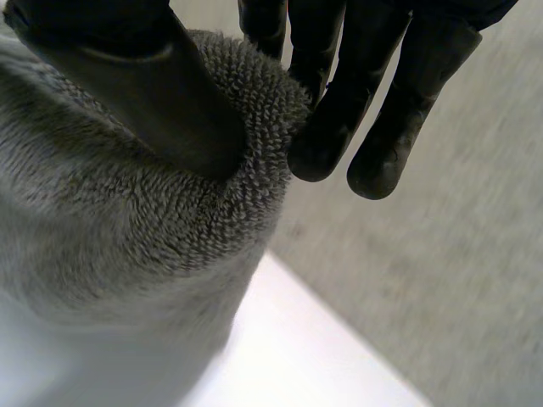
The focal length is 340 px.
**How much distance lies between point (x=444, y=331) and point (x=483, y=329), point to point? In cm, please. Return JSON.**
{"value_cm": 6.3}

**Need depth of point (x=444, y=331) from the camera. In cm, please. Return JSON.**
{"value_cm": 60.2}

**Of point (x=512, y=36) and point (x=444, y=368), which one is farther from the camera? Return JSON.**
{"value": "point (x=444, y=368)"}

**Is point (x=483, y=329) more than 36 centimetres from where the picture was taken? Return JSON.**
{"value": true}

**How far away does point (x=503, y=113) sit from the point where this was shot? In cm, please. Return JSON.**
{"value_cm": 53.8}

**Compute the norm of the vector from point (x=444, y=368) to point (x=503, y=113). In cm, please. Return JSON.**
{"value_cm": 46.1}

